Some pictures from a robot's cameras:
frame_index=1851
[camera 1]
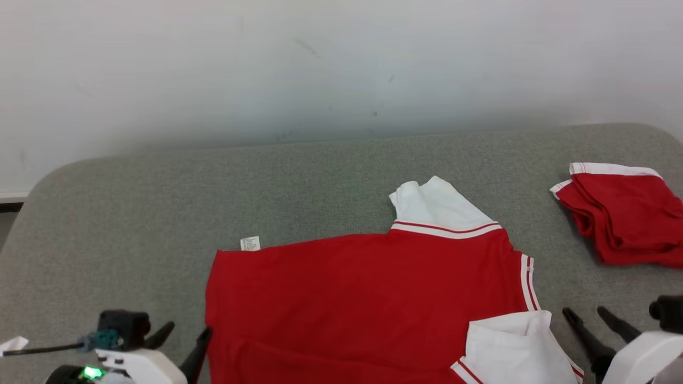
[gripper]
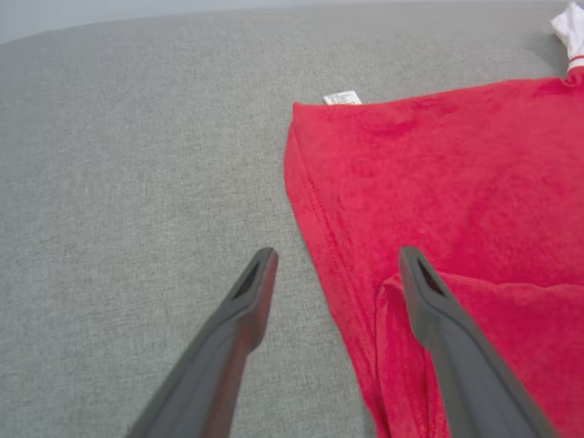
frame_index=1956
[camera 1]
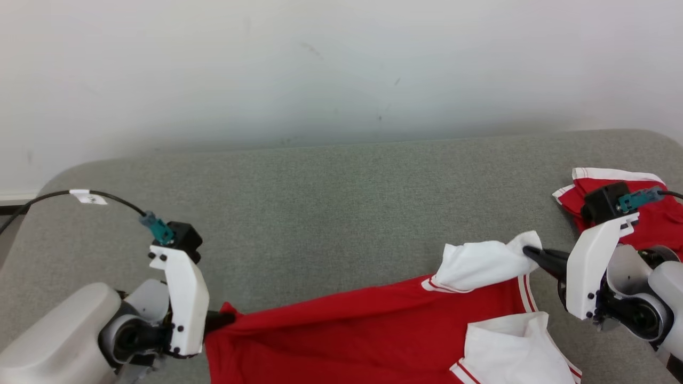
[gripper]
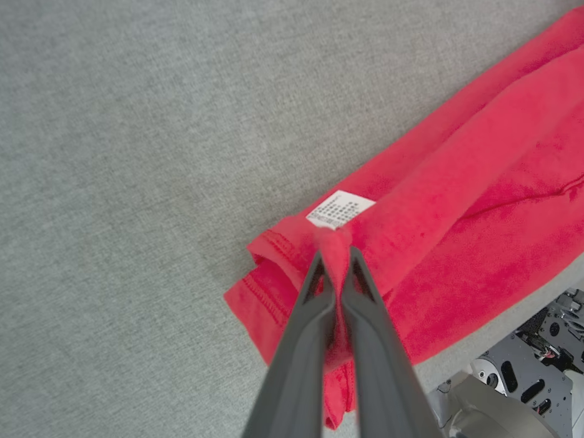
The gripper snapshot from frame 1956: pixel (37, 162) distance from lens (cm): 14.9
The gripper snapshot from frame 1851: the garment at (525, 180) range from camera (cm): 18.5
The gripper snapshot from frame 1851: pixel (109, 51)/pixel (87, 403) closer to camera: pixel (87, 403)
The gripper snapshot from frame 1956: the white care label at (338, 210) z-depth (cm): 15.0
